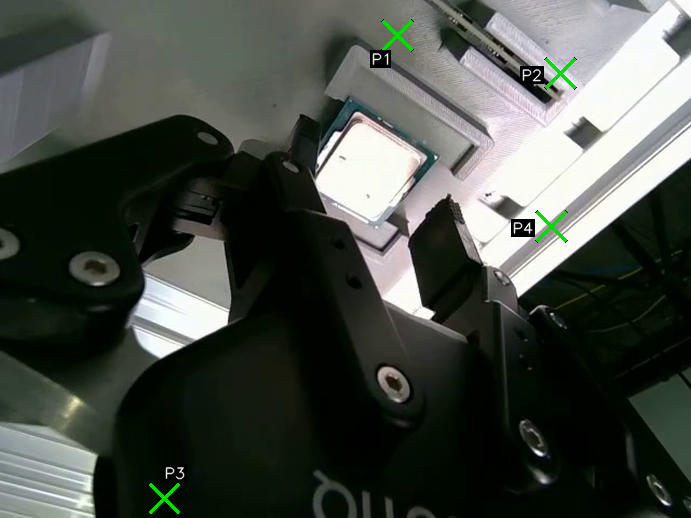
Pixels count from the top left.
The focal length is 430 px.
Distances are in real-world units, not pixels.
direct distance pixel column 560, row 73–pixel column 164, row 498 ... 13.4 centimetres.
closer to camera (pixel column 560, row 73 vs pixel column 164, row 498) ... Pixel column 164, row 498.
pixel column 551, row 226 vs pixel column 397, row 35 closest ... Pixel column 397, row 35.
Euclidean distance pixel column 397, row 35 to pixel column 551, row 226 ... 10.7 centimetres.
